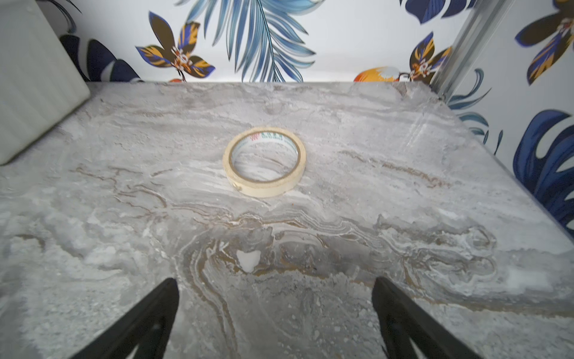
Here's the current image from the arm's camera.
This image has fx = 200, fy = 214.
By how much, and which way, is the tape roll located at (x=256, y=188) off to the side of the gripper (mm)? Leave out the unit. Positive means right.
-25
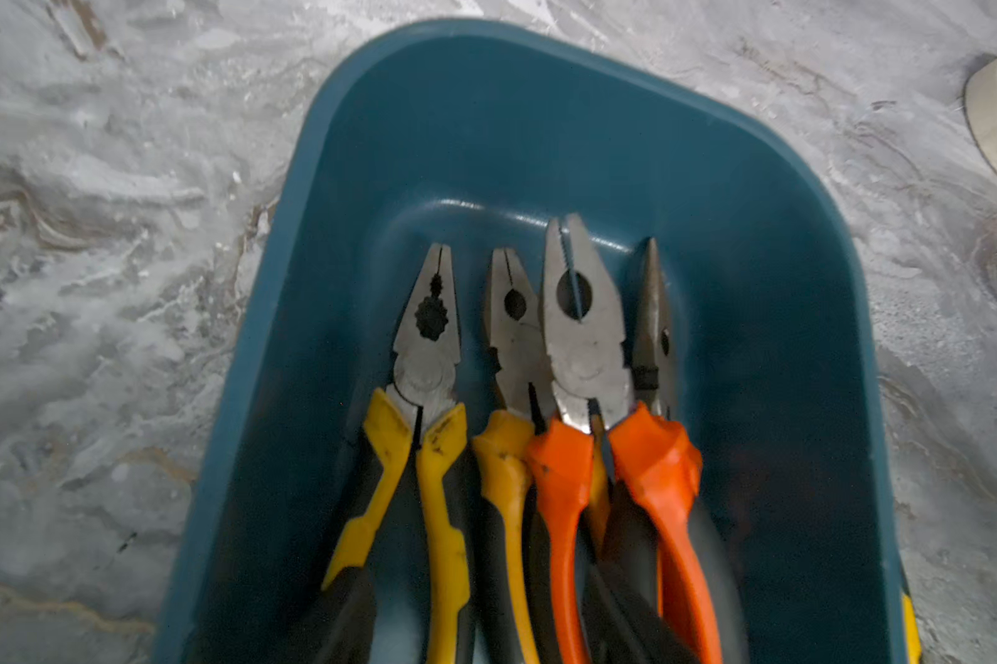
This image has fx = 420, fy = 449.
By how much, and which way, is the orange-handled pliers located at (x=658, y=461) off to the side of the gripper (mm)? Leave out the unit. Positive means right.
47
